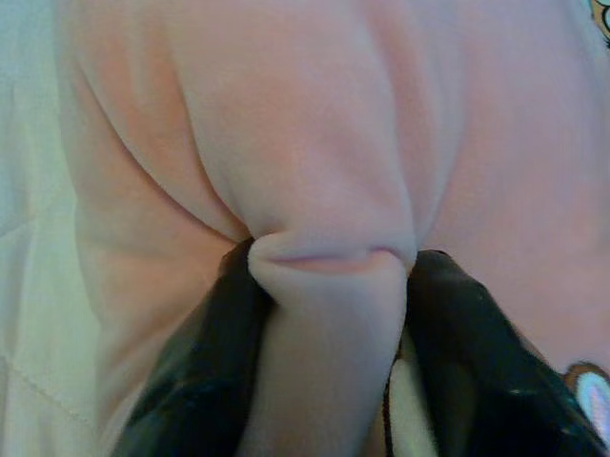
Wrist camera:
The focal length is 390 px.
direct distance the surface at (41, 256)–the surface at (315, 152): 0.117 meters
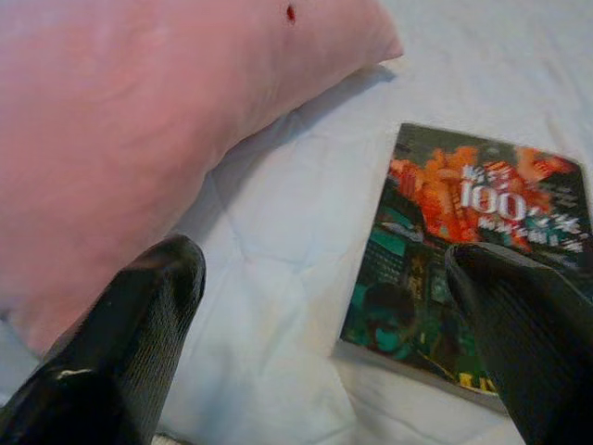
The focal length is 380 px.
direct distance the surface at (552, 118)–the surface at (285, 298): 0.302 meters
